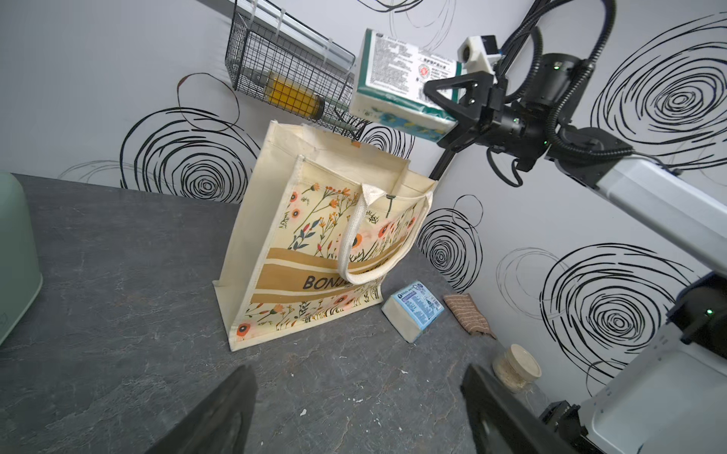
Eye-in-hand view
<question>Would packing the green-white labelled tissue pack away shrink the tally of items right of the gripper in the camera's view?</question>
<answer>Yes</answer>
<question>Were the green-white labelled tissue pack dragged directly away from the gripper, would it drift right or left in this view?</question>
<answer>Right</answer>
